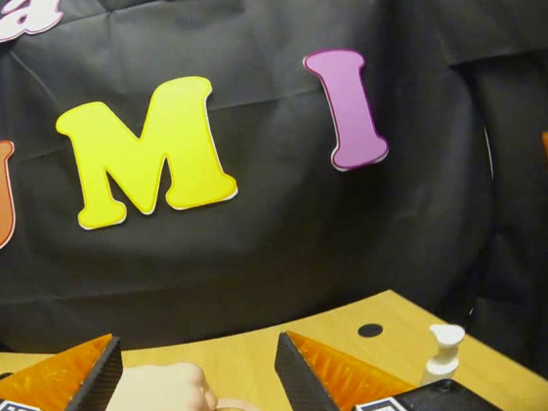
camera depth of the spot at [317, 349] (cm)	12
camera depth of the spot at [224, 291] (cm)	61
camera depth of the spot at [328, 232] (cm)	66
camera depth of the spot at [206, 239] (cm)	60
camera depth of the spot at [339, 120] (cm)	65
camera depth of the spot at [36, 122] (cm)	51
